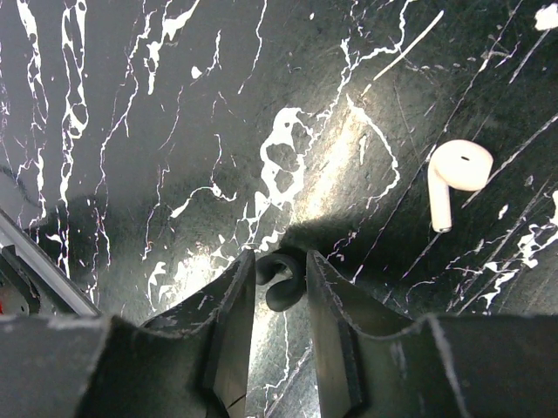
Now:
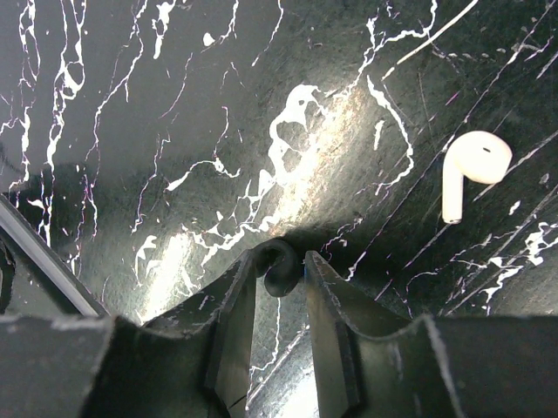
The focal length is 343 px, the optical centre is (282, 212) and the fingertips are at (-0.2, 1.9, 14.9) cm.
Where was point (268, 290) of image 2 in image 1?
[272, 304]
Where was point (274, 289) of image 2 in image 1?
[277, 304]
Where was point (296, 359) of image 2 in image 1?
[307, 375]
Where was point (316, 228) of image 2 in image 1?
[313, 245]
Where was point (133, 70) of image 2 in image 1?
[131, 106]
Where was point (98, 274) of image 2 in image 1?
[115, 302]
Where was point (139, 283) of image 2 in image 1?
[153, 308]
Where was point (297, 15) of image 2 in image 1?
[275, 42]
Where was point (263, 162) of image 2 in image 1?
[257, 184]
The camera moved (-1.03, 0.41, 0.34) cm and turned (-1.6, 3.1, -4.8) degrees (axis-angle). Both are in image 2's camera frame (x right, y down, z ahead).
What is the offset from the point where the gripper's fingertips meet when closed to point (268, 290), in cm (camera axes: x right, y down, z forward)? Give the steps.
In image 1: (272, 304)
Lens distortion: small
Without the rotation = (272, 304) rotated by (1.6, -3.1, 4.8) degrees = (246, 292)
Shift in x = 246 - 268 = -22 px
Pixels from centre = 246 - 282 = -36 px
Depth = (focal length * move right - pixels from centre * move ahead) / shift = (343 * (-1.03) - (-36) * 0.34) / (-22) = (-353.29 - (-12.24)) / (-22) = -341.05 / (-22) = 15.5 cm
Right of the camera = (x - centre x) * depth / focal length = (268 - 282) * 15.5 / 343 = -0.6 cm
Down from the camera = (y - centre y) * depth / focal length = (290 - 212) * 15.5 / 343 = 3.5 cm
From the fingertips = (right, down, depth) - fingertips = (-0.6, 3.5, 15.5) - (-0.2, 1.9, 14.9) = (-0.4, 1.6, 0.6) cm
Between the fingers? maybe
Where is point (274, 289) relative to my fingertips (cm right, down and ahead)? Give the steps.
In image 1: (277, 304)
Lens distortion: small
Without the rotation = (277, 304) rotated by (1.6, -3.1, 4.8) degrees = (251, 293)
Shift in x = 251 - 274 = -23 px
Pixels from centre = 251 - 282 = -31 px
Depth = (focal length * move right - pixels from centre * move ahead) / shift = (343 * (-1.03) - (-31) * 0.34) / (-23) = (-353.29 - (-10.54)) / (-23) = -342.75 / (-23) = 14.9 cm
Right of the camera = (x - centre x) * depth / focal length = (274 - 282) * 14.9 / 343 = -0.3 cm
Down from the camera = (y - centre y) * depth / focal length = (289 - 212) * 14.9 / 343 = 3.3 cm
From the fingertips = (right, down, depth) - fingertips = (-0.3, 3.3, 14.9) - (-0.2, 1.9, 14.9) = (-0.1, 1.4, 0.0) cm
Between the fingers? yes
